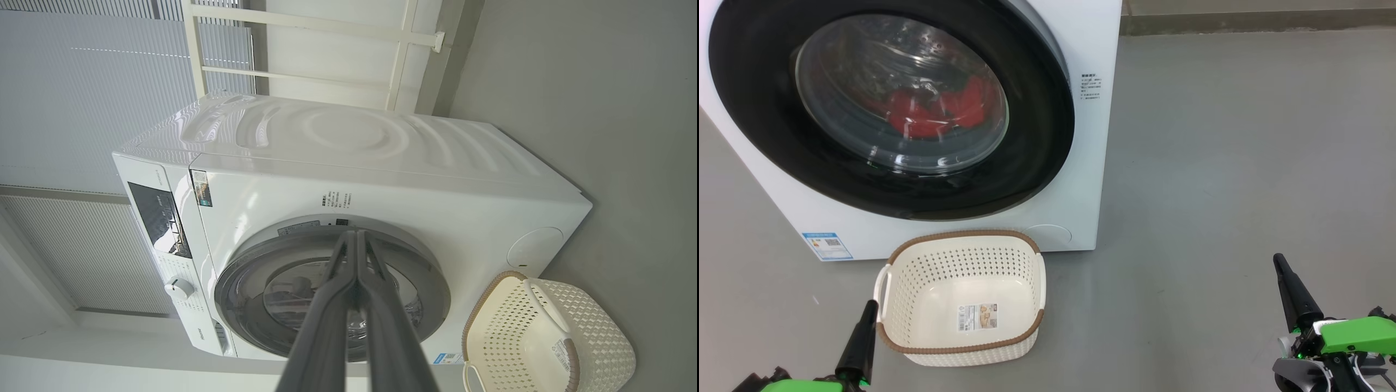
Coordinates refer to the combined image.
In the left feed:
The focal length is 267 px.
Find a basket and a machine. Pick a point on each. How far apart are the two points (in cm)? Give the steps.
Basket: pixel (593, 327), depth ≈ 39.9 cm
Machine: pixel (381, 180), depth ≈ 44.4 cm
Difference across the image ≈ 40.4 cm
Depth difference = 44.4 − 39.9 = 4.5 cm
Total distance = √(difference across the image² + depth difference²) = √(40.4² + 4.5²) = 40.6 cm
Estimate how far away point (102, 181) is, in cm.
148.8
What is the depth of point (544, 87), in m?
0.63
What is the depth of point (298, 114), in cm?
65.9
